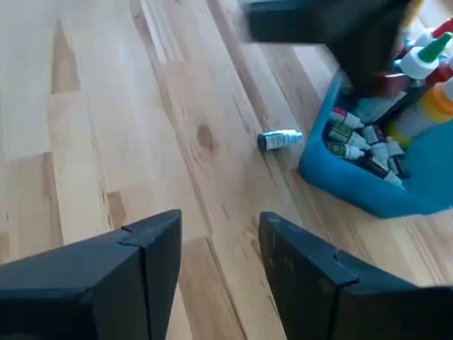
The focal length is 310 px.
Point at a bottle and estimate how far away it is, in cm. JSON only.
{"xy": [444, 100], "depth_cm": 28.2}
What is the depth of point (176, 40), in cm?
38.3
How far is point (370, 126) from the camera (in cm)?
33.8
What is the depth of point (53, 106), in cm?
32.3
